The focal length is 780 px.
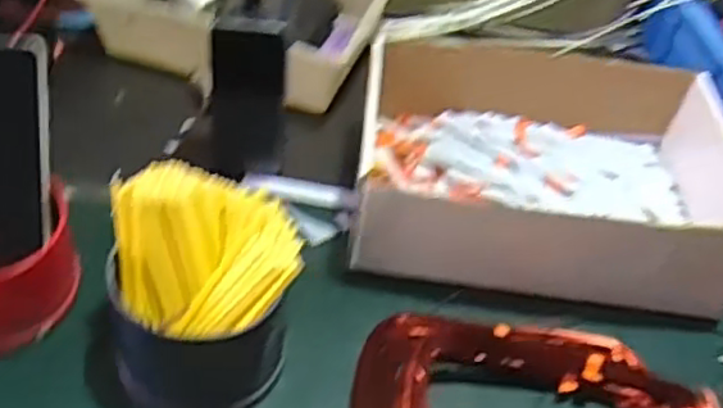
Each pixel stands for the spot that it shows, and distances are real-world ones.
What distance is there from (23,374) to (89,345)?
1.59 inches

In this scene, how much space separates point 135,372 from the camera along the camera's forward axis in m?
0.43

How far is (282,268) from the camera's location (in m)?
0.41

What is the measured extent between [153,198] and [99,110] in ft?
0.83

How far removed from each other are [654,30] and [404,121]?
0.925ft

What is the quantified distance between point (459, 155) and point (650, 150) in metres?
0.16

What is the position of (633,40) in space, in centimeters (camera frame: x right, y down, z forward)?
(25.8, -15.7, 78.1)

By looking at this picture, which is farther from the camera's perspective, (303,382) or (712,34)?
(712,34)

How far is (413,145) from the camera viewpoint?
1.975 feet

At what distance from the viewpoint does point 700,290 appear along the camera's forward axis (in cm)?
50.6

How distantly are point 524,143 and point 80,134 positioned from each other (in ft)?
1.15

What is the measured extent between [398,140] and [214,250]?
220mm

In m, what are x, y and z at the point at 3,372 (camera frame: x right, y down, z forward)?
(-0.211, 0.100, 0.444)

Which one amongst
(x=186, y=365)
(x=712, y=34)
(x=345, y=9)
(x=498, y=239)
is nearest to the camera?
(x=186, y=365)

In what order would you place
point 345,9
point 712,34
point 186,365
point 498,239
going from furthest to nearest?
point 345,9
point 712,34
point 498,239
point 186,365

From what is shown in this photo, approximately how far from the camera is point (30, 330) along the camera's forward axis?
0.45 meters

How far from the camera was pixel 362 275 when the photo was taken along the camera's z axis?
21.05 inches

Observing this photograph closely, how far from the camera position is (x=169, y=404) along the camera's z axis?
430mm

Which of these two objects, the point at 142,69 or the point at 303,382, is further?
the point at 142,69

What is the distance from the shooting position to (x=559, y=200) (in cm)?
57.5

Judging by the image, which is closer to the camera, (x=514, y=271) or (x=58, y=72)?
(x=514, y=271)

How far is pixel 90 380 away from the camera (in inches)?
17.42

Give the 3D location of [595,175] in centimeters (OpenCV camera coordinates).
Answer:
(17.0, -2.2, 60.1)
